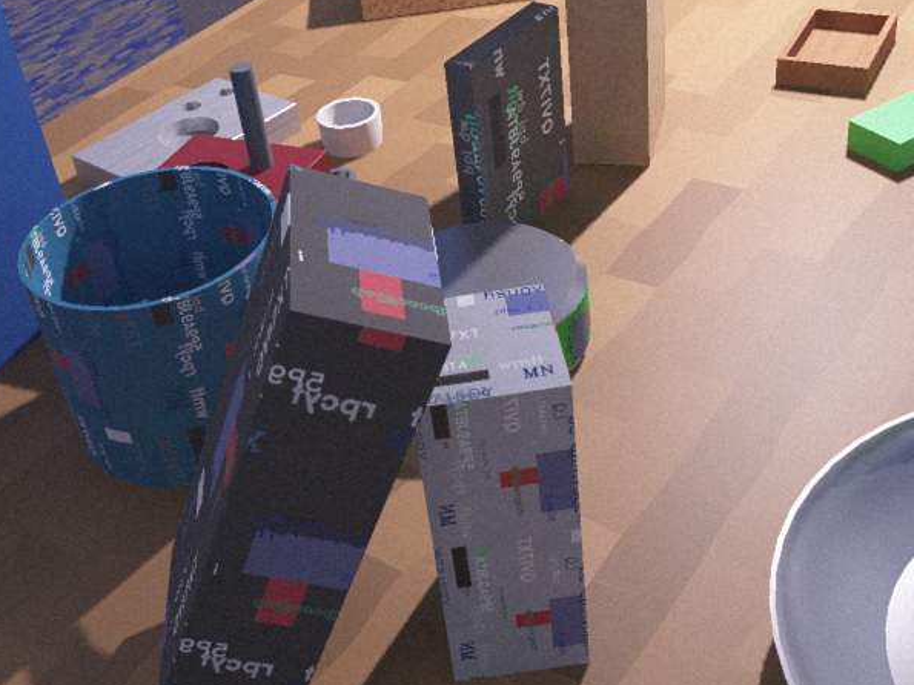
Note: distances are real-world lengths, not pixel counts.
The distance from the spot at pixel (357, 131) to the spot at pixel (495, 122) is 13.1 centimeters.
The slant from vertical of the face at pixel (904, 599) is 90 degrees.
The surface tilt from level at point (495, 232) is 0 degrees.
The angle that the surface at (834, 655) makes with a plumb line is 67 degrees.
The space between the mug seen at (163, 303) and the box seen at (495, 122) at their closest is 9.7 centimeters.
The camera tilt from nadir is 53 degrees.
